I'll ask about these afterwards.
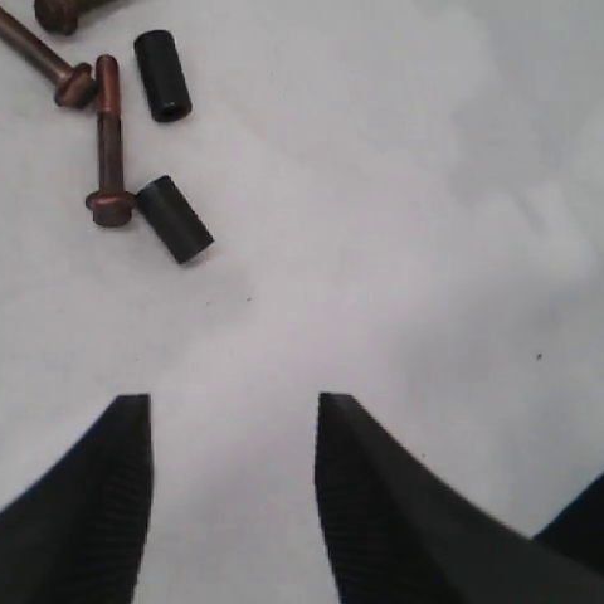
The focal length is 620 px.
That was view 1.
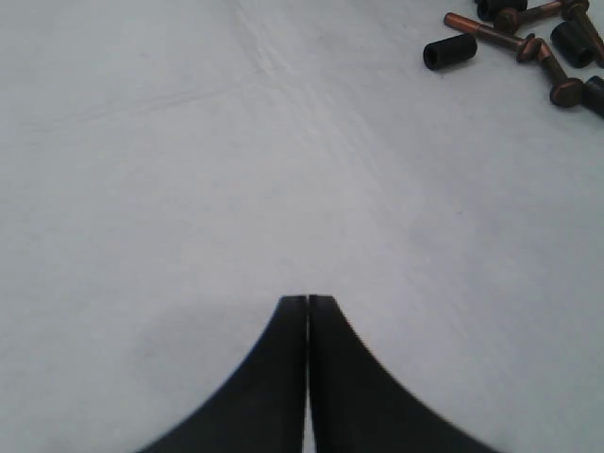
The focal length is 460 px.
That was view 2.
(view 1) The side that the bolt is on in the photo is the left.
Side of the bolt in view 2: right.
